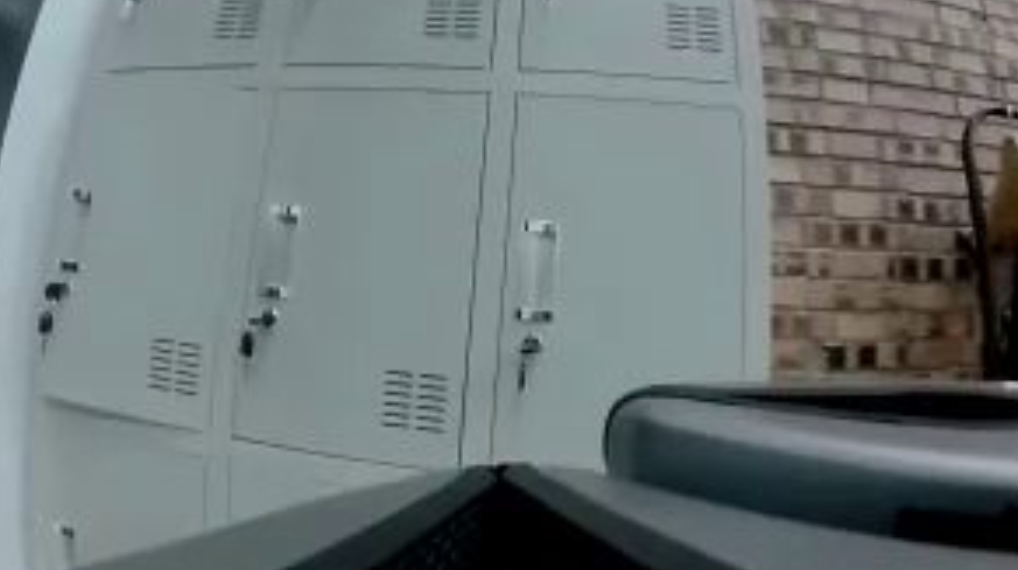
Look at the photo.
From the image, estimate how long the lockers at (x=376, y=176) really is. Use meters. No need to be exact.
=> ~0.41 meters
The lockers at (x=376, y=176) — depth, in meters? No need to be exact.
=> ~0.58 meters
